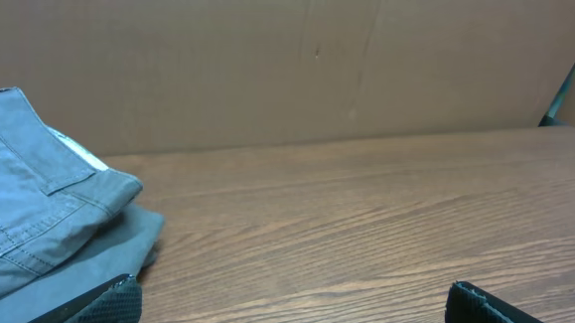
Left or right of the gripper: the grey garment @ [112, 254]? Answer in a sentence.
The side of the gripper that the grey garment @ [112, 254] is on is the left.
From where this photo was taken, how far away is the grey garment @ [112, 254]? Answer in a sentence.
The grey garment @ [112, 254] is at a depth of 28.6 centimetres.
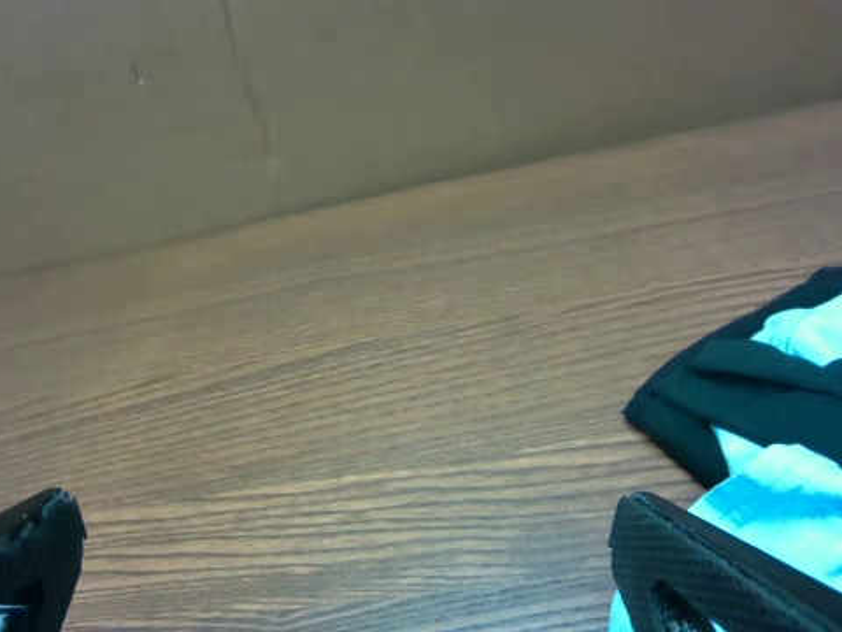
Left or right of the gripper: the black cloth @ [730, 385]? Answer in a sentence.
The side of the gripper that the black cloth @ [730, 385] is on is the right.
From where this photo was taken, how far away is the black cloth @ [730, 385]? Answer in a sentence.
The black cloth @ [730, 385] is at a depth of 28.0 centimetres.
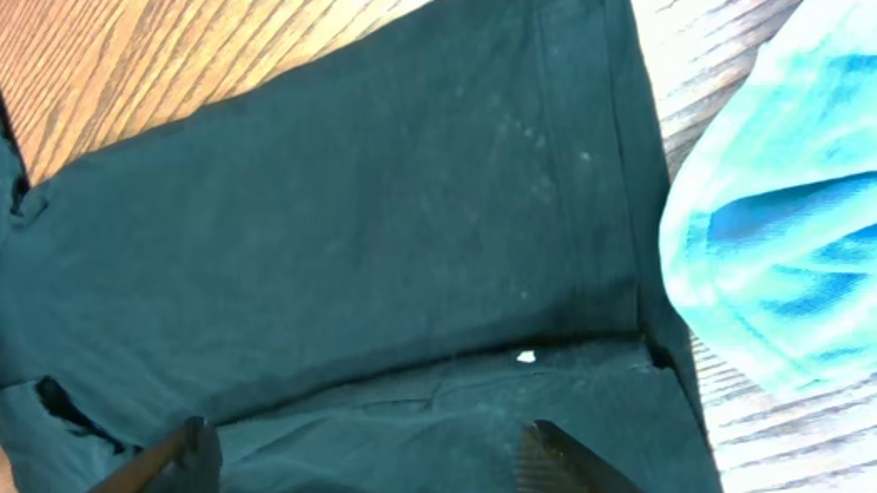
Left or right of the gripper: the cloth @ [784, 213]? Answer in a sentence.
The side of the gripper that the cloth @ [784, 213] is on is the right.
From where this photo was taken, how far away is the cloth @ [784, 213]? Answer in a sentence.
The cloth @ [784, 213] is at a depth of 16.2 centimetres.
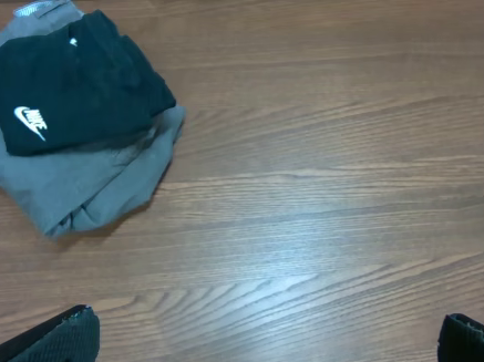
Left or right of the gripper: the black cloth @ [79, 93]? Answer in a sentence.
The side of the gripper that the black cloth @ [79, 93] is on is the left.
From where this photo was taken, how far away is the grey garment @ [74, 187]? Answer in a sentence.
The grey garment @ [74, 187] is at a depth of 43.2 centimetres.
